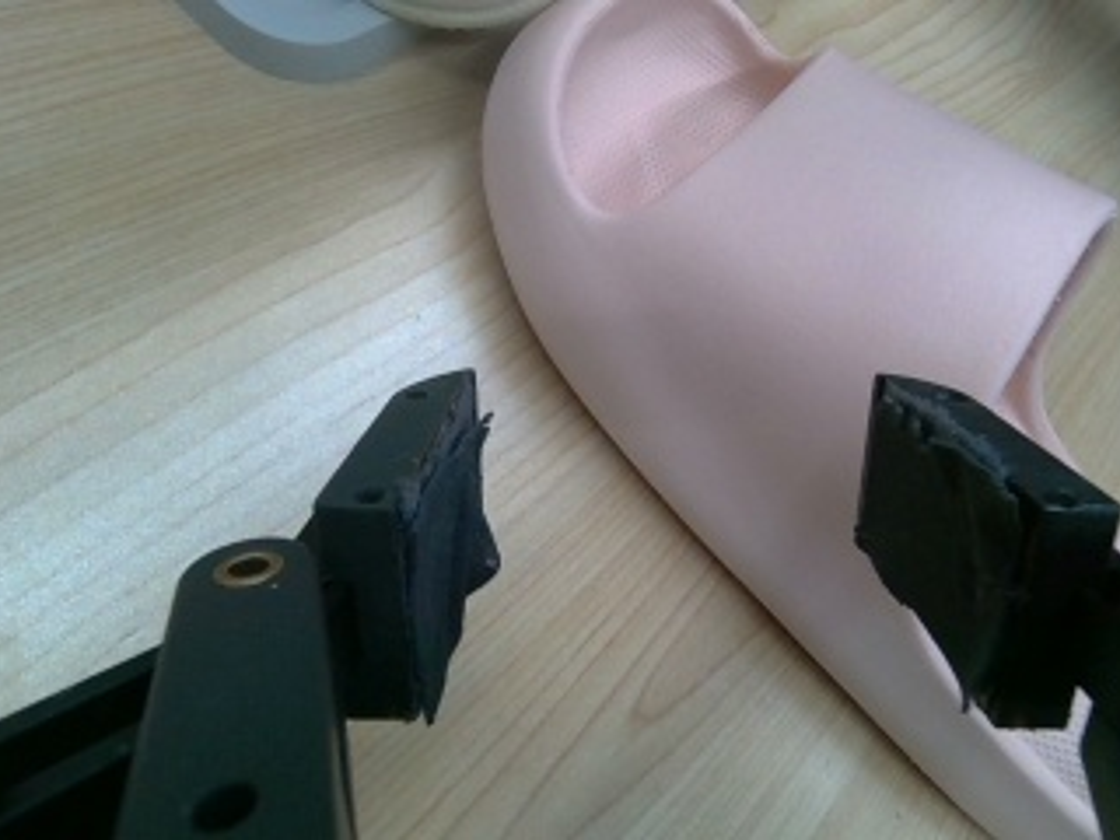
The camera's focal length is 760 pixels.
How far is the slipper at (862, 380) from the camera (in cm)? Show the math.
Physical size ≈ 10.6 cm
Edge pixels: (702, 535), (1070, 181)
Size in pixels = √((1070 − 702)² + (535 − 181)²) = 511 px
Distance from the camera = focal length × physical size / size in pixels = 760 × 10.6 / 511 = 15.8 cm
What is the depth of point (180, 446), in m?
0.146
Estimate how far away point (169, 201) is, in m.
0.163
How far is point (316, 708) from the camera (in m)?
0.054
